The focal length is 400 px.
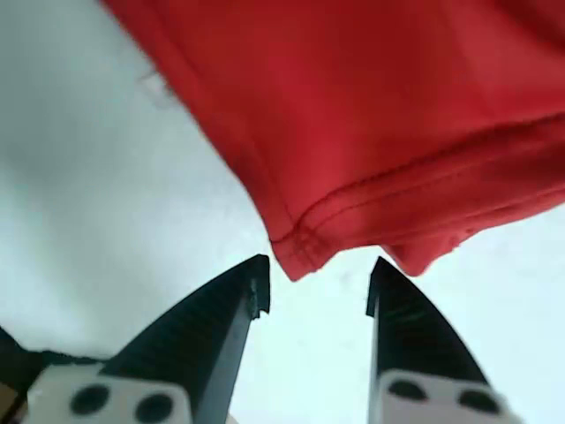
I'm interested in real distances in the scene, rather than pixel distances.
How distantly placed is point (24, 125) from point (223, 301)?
0.320ft

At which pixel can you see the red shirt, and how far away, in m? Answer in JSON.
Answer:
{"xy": [353, 106], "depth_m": 0.123}

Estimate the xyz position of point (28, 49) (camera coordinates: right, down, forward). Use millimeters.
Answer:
(-82, -51, 124)

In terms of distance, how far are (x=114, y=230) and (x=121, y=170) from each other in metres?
0.028

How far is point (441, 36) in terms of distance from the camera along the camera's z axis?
0.359ft

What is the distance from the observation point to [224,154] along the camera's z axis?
0.441 feet

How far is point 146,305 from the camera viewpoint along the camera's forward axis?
0.178m

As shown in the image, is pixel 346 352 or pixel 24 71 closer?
pixel 24 71

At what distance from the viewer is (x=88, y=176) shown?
0.478ft

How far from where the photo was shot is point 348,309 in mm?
167

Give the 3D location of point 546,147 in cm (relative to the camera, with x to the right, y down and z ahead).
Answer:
(7.7, -1.9, 12.0)

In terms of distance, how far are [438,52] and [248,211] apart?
0.262 feet

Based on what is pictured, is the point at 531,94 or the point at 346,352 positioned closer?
the point at 531,94

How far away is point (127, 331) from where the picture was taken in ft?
0.621

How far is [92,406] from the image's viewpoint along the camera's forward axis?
7.0 cm

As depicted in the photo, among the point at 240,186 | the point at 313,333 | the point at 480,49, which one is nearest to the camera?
the point at 480,49

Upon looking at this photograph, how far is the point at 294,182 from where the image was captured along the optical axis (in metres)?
0.136

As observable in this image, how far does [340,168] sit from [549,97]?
0.207 ft
